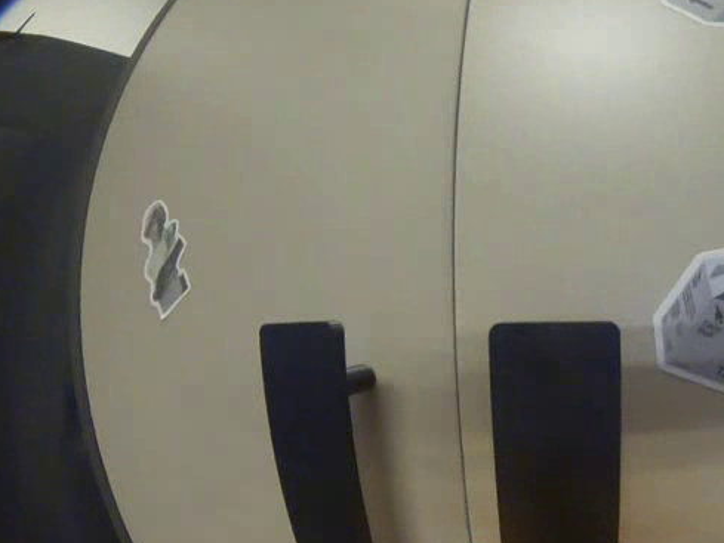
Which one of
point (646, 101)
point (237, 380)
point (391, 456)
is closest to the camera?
point (646, 101)

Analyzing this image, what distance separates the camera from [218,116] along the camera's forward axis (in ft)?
0.702

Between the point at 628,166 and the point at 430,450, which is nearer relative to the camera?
the point at 628,166

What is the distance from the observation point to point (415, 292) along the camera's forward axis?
0.497ft

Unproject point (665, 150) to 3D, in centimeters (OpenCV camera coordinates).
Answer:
(8.4, -4.5, 11.8)

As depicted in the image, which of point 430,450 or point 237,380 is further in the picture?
point 237,380

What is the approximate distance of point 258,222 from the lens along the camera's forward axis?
0.188m

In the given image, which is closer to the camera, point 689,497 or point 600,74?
point 689,497

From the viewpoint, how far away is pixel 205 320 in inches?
7.82

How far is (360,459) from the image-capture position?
0.157 m

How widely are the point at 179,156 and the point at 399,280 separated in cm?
14.6

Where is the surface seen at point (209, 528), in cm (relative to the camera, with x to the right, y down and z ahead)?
(-9.0, 13.2, 20.1)

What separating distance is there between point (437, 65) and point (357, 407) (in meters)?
0.138

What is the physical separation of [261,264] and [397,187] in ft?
0.205

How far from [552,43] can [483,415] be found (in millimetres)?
143

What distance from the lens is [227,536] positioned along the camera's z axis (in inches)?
7.66

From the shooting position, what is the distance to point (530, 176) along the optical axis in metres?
0.137

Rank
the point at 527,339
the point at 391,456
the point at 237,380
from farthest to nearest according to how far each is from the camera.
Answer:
1. the point at 237,380
2. the point at 391,456
3. the point at 527,339

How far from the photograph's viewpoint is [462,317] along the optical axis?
0.143 meters

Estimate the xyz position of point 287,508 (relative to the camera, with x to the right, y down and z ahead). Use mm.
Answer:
(-29, 77, 130)

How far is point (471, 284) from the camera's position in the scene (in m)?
0.142

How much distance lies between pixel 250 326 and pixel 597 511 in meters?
0.142
